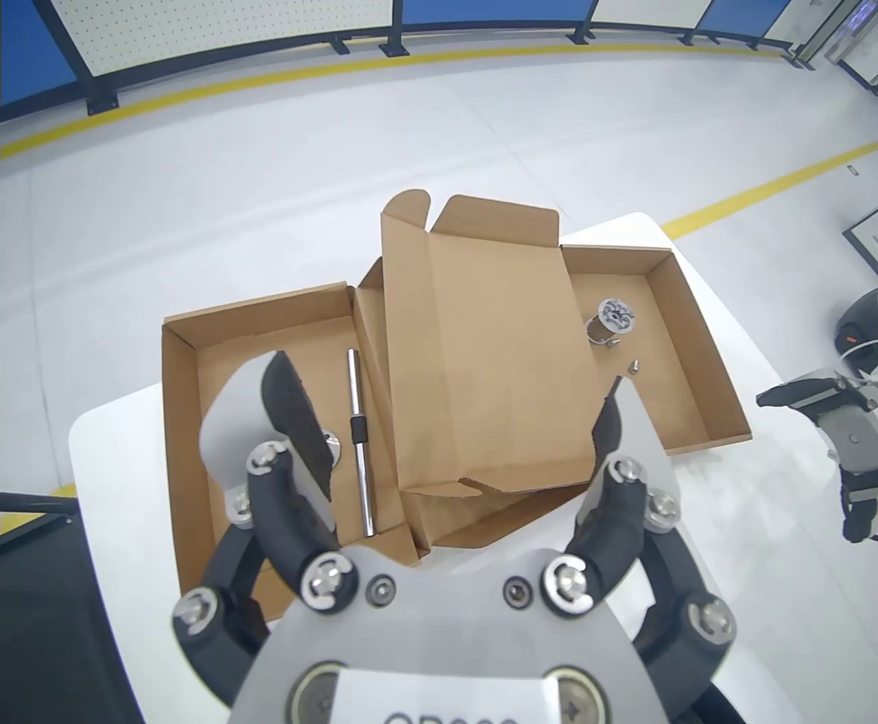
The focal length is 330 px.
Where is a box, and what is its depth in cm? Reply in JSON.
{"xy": [206, 345], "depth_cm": 41.6}
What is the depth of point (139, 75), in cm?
124.5
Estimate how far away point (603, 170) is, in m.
1.540
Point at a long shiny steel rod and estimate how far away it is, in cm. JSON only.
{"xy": [358, 421], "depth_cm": 40.5}
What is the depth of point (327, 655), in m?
0.053
